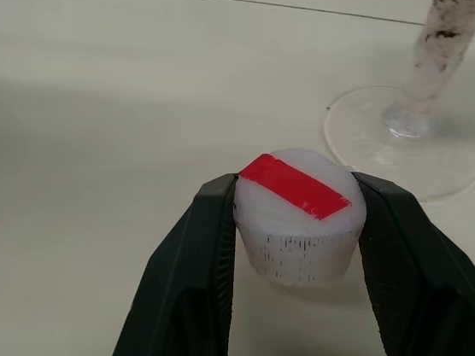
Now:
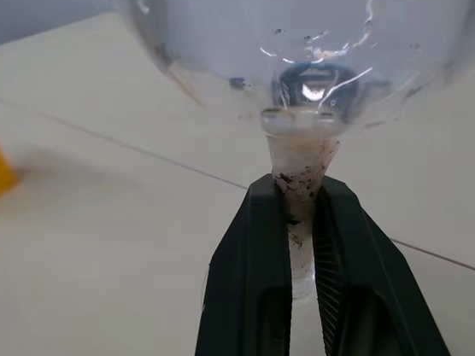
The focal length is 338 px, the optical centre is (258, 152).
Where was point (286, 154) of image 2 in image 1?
moved
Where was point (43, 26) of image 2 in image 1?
out of view
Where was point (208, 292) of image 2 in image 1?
on the gripper
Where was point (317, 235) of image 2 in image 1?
on the gripper
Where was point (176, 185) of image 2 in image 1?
out of view
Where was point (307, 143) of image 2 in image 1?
moved
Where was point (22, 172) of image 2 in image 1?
out of view
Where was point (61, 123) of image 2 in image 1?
out of view
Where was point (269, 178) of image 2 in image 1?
on the gripper
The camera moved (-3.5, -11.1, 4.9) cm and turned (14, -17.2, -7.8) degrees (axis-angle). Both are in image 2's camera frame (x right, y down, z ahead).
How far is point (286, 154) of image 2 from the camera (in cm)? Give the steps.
Same point in image 1: it moved, so can't triangulate
Depth ≈ 7.5 cm
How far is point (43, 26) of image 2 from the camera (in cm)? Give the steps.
Same point in image 1: out of view, so can't triangulate
Depth ≈ 88.3 cm
